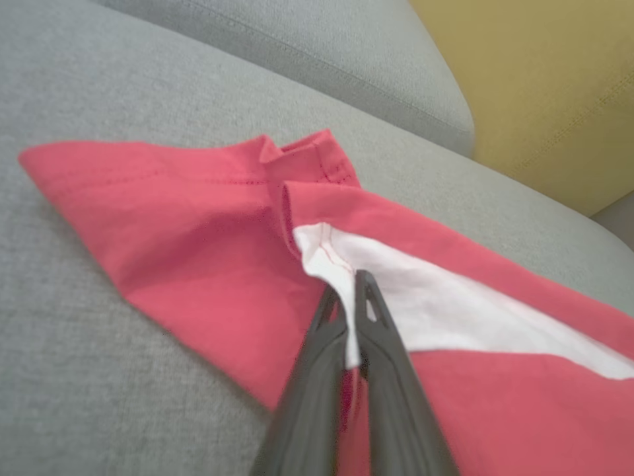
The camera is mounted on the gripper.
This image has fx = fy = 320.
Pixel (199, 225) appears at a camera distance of 11.0 cm.
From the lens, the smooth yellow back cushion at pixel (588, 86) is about 42.5 cm away.
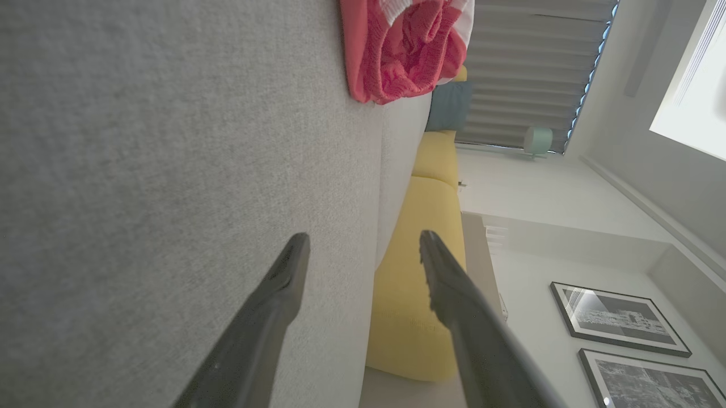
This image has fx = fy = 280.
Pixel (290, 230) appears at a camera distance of 16.6 cm.
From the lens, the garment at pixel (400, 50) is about 25.6 cm away.
